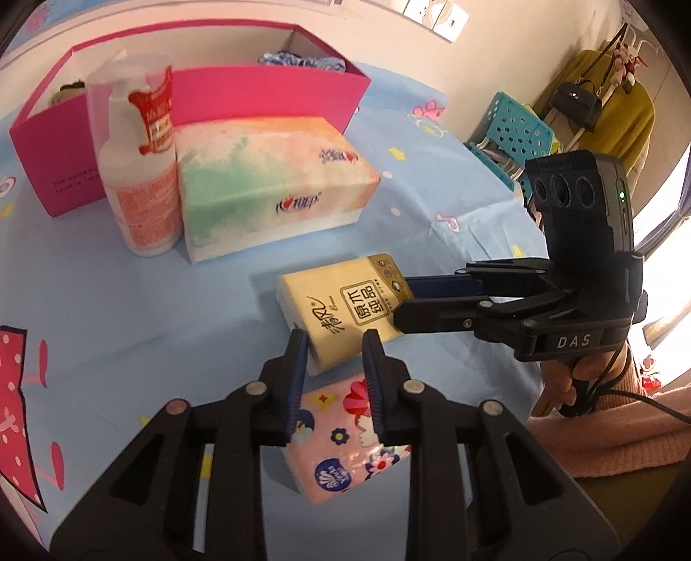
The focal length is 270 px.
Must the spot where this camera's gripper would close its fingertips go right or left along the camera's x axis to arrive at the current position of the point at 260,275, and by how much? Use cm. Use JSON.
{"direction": "left", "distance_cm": 4.6}

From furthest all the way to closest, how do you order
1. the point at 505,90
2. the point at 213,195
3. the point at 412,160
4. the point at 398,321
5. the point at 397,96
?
the point at 505,90 → the point at 397,96 → the point at 412,160 → the point at 398,321 → the point at 213,195

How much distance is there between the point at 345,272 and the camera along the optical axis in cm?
14.5

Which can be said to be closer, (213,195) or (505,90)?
(213,195)

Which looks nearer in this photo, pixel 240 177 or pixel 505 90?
pixel 240 177

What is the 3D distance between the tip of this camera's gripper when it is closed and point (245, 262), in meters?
0.07

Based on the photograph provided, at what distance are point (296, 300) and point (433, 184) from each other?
245mm

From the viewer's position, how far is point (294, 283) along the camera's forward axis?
13.3cm

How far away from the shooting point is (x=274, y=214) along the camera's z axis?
144 mm

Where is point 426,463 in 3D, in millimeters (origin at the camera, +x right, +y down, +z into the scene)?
(22, 45, 48)

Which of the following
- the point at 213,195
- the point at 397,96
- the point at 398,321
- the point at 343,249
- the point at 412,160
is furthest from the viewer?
the point at 397,96

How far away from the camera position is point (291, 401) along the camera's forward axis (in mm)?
76

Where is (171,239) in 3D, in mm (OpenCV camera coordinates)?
(-102, -20, 143)

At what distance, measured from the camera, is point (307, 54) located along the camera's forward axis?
0.23 meters

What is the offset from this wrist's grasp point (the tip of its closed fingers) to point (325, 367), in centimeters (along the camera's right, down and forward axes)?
(-0.4, 1.1, -1.0)

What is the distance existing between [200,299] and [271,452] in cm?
9.2

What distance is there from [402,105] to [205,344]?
52.4 centimetres

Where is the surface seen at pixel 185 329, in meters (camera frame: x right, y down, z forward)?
(-0.082, 0.031, 0.126)

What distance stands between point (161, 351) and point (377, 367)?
0.11 metres

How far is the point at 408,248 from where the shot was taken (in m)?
0.22

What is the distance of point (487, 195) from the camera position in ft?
1.11

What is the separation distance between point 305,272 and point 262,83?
5.25 inches

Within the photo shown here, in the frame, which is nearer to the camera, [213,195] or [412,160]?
[213,195]

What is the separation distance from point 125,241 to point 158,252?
0.03 meters

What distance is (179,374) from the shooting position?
11.3 cm

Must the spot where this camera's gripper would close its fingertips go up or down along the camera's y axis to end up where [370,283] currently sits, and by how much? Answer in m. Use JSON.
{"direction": "up", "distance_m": 0.028}

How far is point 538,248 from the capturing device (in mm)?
327
